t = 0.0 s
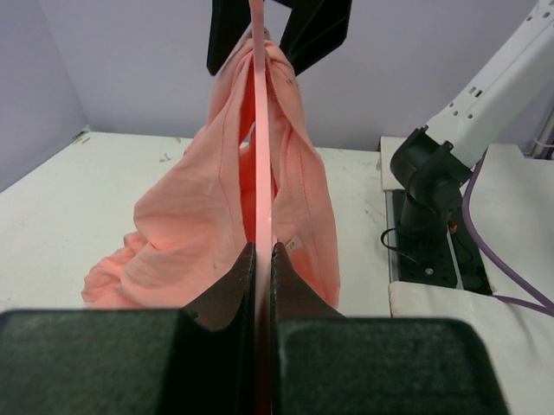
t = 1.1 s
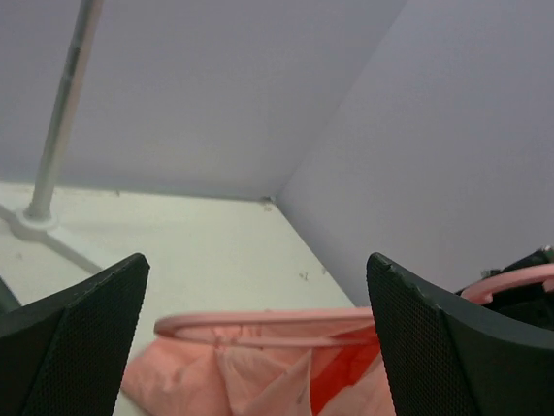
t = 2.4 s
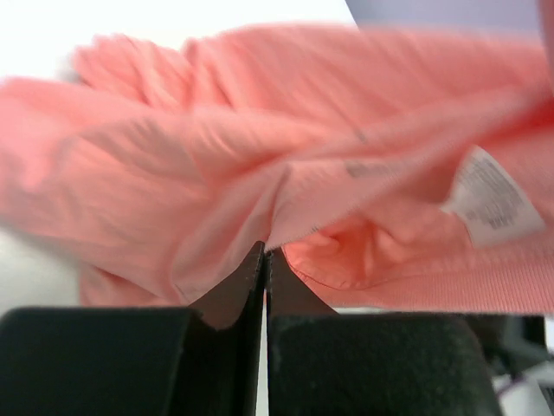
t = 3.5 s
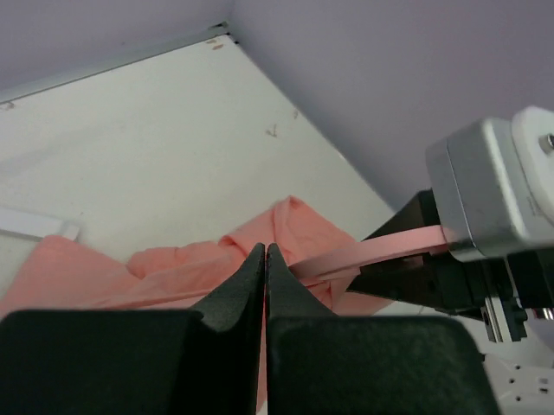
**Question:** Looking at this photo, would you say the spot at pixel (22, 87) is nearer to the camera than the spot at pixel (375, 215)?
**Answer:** yes

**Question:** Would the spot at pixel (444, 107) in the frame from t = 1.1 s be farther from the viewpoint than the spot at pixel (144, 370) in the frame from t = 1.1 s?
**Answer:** yes

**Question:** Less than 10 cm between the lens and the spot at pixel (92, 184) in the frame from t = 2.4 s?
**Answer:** no

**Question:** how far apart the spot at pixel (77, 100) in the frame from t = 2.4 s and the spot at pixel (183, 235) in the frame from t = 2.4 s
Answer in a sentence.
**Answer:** From the spot at pixel (77, 100) in the frame from t = 2.4 s to the spot at pixel (183, 235) in the frame from t = 2.4 s it is 11.4 cm.

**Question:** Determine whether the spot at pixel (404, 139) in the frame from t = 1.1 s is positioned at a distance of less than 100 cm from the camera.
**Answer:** yes

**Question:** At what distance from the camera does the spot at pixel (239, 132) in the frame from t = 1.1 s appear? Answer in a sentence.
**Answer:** From the lens, the spot at pixel (239, 132) in the frame from t = 1.1 s is about 86.3 cm away.

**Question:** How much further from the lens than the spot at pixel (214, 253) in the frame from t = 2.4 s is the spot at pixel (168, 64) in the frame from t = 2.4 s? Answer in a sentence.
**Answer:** Along the optical axis, the spot at pixel (168, 64) in the frame from t = 2.4 s is offset behind the spot at pixel (214, 253) in the frame from t = 2.4 s by 5.0 cm.

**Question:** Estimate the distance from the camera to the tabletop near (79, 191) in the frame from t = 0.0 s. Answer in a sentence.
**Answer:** The z-distance from the camera to the tabletop near (79, 191) in the frame from t = 0.0 s is 62.2 cm.

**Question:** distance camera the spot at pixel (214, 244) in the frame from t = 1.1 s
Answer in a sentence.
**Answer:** In camera coordinates, the spot at pixel (214, 244) in the frame from t = 1.1 s has a depth of 76.7 cm.

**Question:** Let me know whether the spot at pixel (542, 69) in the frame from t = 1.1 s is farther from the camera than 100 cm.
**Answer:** no

